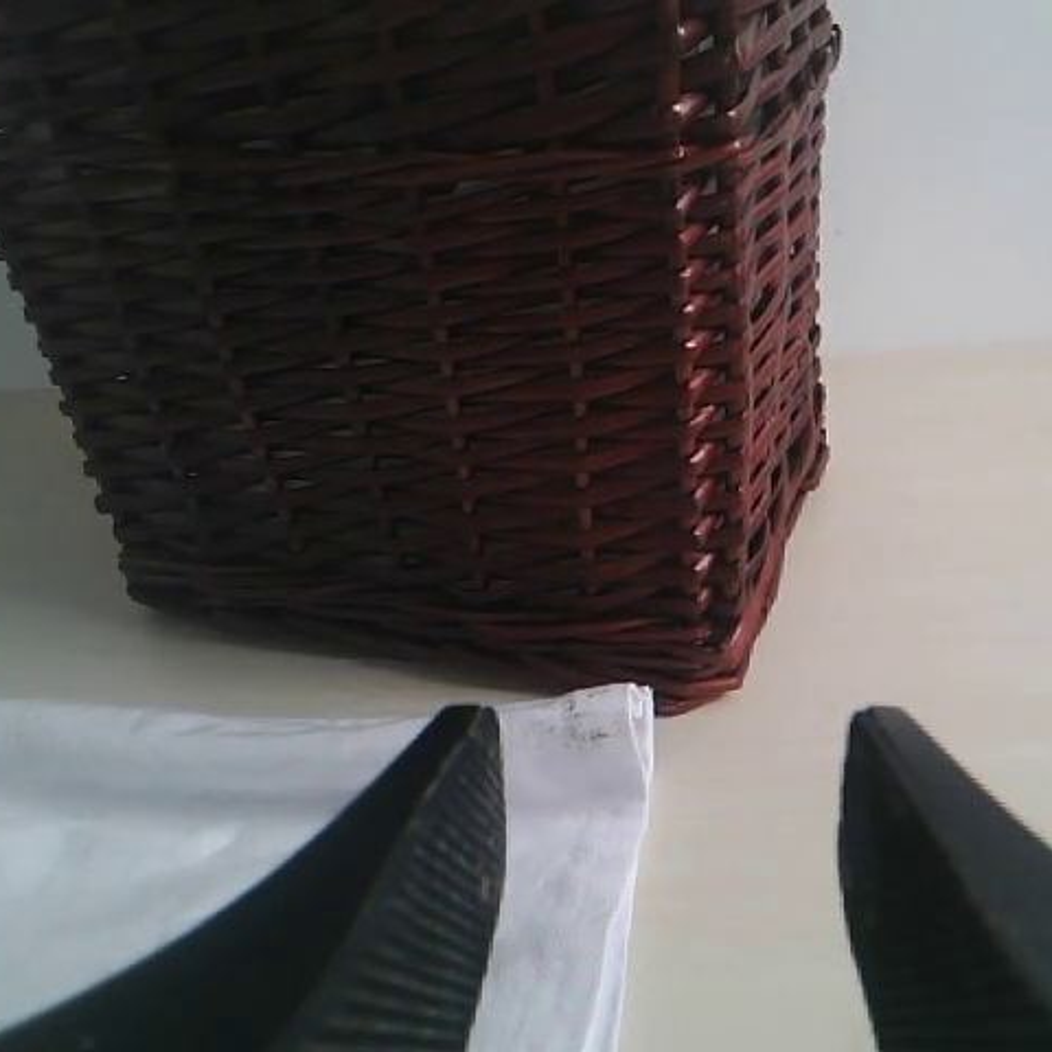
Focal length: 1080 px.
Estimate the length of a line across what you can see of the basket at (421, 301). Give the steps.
Physical size ≈ 31.1 cm
Edges: (47, 356), (816, 356)
Apparent size = 816 − 47 = 769 px
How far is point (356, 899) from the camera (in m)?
0.078
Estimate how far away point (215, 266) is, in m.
0.370
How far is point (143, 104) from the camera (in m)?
0.347
